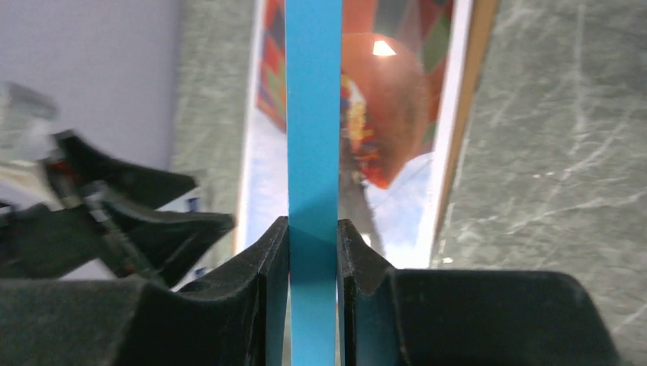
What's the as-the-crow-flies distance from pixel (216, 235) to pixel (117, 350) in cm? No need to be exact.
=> ~27 centimeters
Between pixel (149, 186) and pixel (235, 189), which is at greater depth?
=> Pixel (235, 189)
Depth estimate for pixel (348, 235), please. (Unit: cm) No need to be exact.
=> ~11 centimeters
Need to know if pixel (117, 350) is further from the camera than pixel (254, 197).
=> Nope
